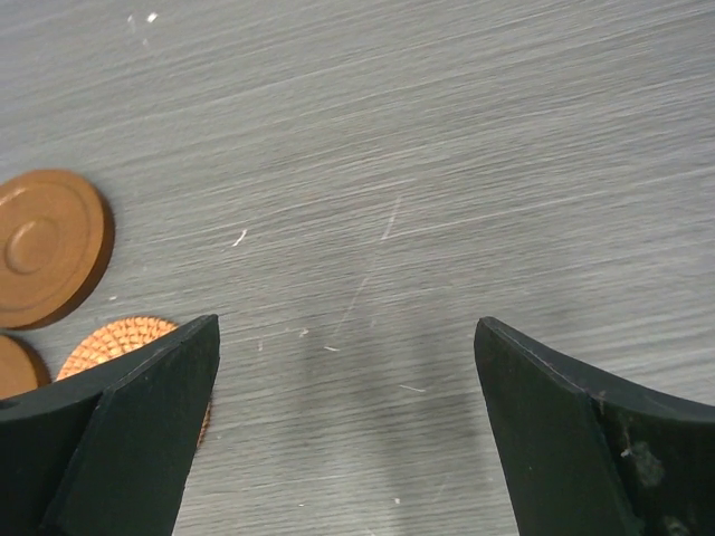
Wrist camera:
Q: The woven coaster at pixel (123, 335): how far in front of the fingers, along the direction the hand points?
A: Approximately 2.1 inches
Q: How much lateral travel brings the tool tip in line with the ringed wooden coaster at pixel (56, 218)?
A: 7.6 inches left
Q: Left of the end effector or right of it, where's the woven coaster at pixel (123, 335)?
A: Left
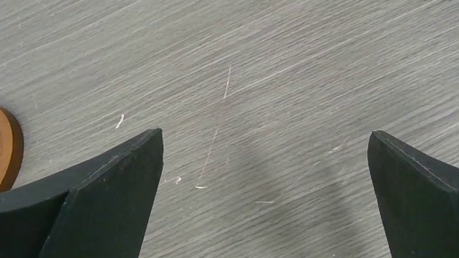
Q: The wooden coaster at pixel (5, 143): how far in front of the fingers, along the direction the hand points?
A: Approximately 2.7 inches
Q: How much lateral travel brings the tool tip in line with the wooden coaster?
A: 8.3 inches left
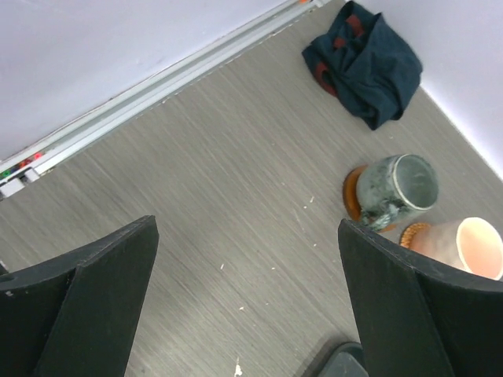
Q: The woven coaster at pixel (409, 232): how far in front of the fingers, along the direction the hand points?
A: Approximately 7.1 inches
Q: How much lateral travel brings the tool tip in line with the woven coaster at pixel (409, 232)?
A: 10.1 inches right
